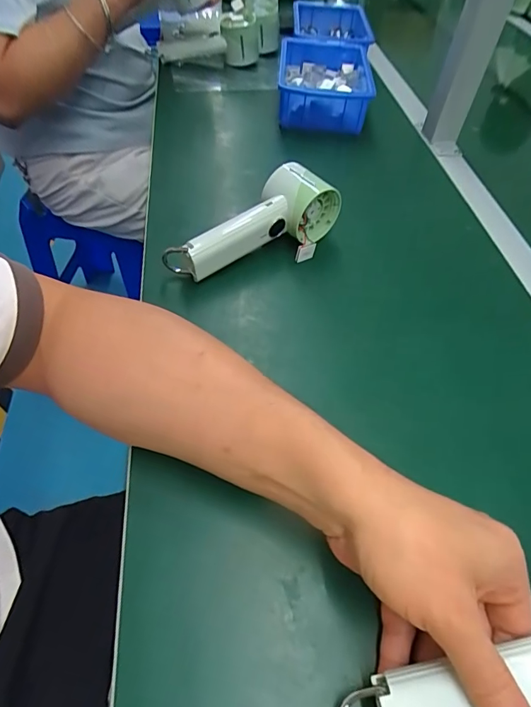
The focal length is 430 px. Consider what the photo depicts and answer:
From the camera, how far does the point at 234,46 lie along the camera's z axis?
2.440 feet

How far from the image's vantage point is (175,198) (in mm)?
575

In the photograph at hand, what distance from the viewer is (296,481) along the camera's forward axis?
24.3 cm

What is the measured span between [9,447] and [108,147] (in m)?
0.814

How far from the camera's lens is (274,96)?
2.202 ft

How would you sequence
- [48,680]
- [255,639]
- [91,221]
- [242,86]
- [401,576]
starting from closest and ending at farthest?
[401,576] → [255,639] → [48,680] → [242,86] → [91,221]

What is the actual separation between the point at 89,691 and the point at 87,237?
3.020ft

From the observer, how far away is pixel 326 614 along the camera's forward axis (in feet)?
0.865

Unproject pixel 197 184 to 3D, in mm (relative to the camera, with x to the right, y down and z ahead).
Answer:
(-94, -234, 593)

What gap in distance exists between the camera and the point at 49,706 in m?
0.352

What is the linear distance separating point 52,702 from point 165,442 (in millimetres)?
266

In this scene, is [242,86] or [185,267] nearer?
[185,267]

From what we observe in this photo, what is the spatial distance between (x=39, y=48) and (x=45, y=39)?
1.7cm

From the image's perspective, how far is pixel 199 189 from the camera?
1.913 ft

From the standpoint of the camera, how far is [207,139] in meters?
0.631

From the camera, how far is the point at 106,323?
286mm

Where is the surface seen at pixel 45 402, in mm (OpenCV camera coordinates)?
(-605, 135, 1179)

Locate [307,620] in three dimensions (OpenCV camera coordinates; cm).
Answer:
(2.6, 16.3, 26.1)

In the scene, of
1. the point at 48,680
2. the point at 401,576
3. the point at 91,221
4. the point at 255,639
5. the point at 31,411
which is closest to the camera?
the point at 401,576

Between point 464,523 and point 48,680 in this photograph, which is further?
point 48,680

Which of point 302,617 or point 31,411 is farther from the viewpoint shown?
point 31,411

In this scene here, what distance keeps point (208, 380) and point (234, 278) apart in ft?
0.619

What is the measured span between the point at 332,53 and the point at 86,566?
82.2 centimetres
